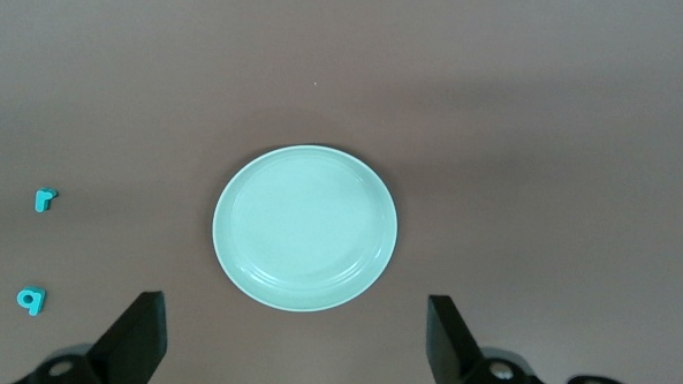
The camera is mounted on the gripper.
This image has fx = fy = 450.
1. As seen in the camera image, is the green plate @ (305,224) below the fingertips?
no
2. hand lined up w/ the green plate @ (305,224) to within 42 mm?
no
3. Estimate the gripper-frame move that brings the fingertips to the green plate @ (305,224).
left by 13 mm; down by 71 mm; forward by 332 mm
